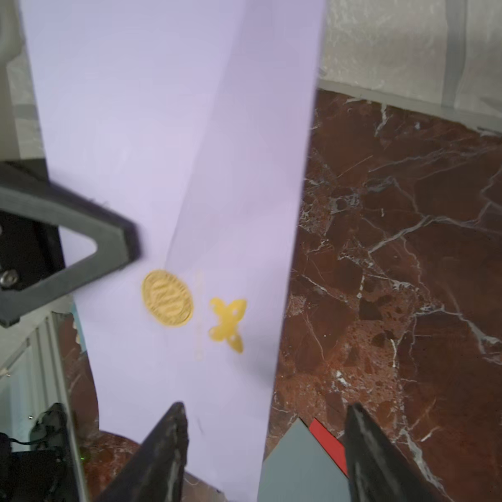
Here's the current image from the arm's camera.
State whether the gold seal near (165, 291) appears left or right of the gripper.

Left

Say the move that gets the fingers lined up with the envelope near (173, 86).

1.1 in left, 3.6 in up

How far should the end effector advance along its axis to be level with the gold seal near (165, 291)?

1.4 in

Forward gap along the gripper's axis between gripper tips and the envelope near (173, 86)?

1.4 in

